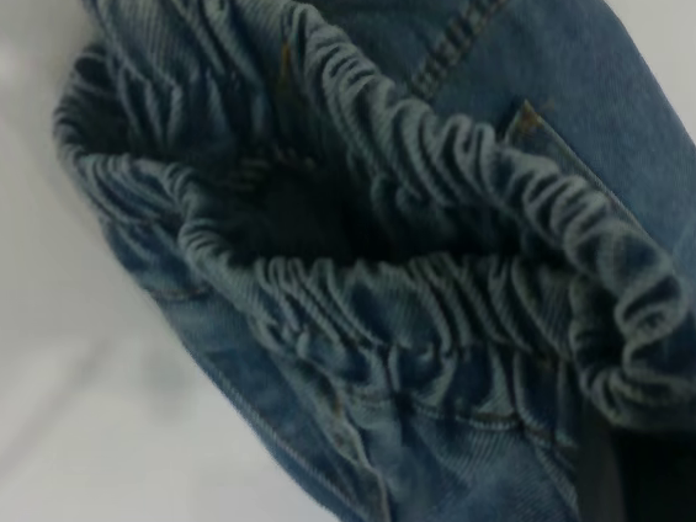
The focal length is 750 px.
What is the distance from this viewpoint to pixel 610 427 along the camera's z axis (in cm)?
11.3

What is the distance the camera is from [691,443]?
10.7 cm

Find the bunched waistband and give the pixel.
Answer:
(456, 184)

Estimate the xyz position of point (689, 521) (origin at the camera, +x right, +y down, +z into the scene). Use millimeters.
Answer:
(41, 31, 89)

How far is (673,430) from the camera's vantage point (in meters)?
0.110

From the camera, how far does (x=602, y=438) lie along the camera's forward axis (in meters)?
0.111

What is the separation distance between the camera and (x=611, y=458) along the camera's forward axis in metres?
0.104

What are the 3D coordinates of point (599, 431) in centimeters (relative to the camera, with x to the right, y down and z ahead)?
(3.8, 2.6, 11.3)

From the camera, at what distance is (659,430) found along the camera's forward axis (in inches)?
4.35

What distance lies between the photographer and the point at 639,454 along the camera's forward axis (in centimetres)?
10.4

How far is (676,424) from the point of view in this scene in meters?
0.110
